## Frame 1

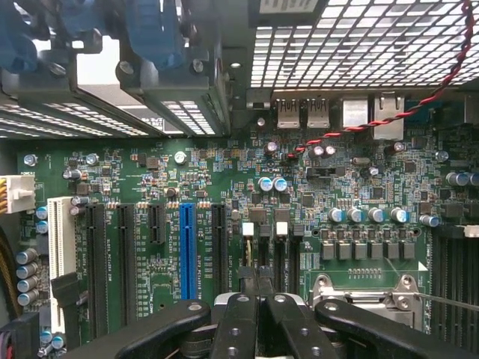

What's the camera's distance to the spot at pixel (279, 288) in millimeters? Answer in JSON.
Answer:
{"answer_mm": 192}
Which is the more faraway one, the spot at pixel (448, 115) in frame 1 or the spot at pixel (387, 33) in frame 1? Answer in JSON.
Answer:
{"answer": "spot at pixel (448, 115) in frame 1"}
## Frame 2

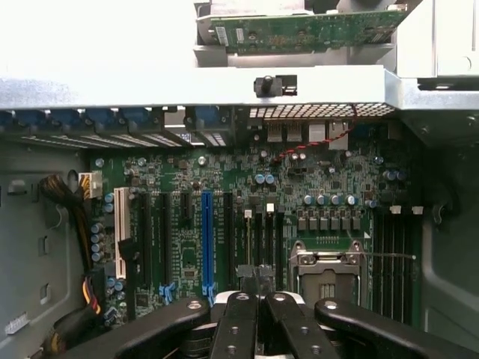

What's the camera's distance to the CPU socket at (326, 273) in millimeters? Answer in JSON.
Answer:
{"answer_mm": 283}
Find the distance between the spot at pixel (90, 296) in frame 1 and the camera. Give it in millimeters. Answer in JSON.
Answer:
{"answer_mm": 189}
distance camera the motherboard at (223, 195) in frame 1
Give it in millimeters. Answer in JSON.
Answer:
{"answer_mm": 194}
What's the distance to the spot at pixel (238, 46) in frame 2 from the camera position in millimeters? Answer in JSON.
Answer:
{"answer_mm": 261}
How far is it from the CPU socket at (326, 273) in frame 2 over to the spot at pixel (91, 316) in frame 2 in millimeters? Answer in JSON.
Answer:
{"answer_mm": 210}
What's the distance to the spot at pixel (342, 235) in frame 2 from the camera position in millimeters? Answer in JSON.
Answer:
{"answer_mm": 285}
